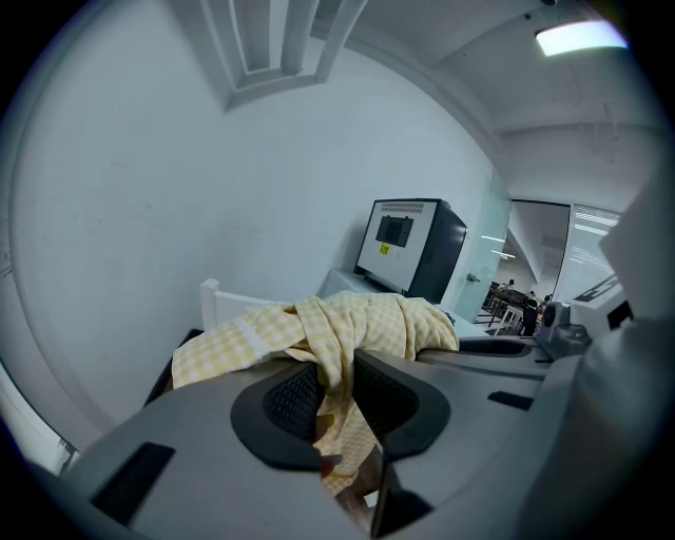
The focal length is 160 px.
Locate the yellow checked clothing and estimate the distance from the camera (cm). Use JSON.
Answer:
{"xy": [359, 323], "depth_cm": 10.2}

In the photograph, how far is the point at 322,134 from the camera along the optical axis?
817mm

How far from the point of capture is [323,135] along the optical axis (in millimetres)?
820

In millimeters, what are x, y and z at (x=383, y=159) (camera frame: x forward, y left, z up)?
(972, -332, 798)

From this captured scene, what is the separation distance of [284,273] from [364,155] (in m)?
0.96

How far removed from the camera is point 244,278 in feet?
3.07

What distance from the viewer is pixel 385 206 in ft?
2.66

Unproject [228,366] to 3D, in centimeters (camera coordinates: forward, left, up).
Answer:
(6.3, 5.4, -4.7)

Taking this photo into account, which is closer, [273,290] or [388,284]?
[388,284]

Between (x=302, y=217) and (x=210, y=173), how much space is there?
2.052 ft

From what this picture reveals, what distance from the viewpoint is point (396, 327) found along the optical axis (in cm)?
11.2

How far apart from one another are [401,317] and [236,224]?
101.4 centimetres

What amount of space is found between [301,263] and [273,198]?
434mm

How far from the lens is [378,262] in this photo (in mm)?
824

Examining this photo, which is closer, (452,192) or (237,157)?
(237,157)

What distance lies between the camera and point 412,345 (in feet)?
0.37

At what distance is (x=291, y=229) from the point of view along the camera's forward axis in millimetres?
943

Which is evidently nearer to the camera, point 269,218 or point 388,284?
point 388,284
